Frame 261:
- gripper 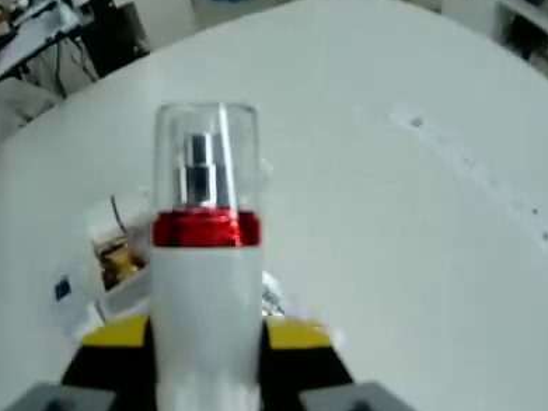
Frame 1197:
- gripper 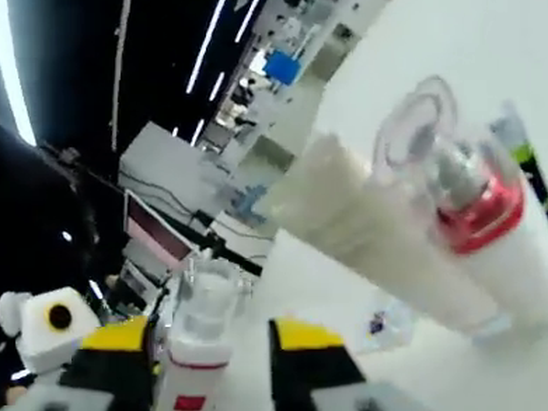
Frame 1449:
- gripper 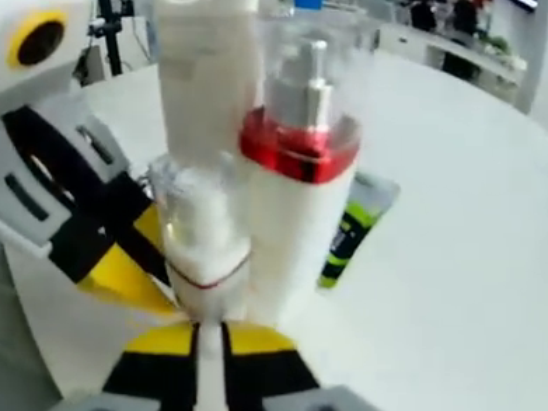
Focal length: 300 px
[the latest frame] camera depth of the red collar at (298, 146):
0.087 m
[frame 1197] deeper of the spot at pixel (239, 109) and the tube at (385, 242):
the spot at pixel (239, 109)
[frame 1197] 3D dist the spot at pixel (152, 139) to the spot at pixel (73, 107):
2.044 m
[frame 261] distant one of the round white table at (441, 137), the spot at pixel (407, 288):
the round white table at (441, 137)
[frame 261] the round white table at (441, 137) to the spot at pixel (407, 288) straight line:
0.211 m
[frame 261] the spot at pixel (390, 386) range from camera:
0.179 m
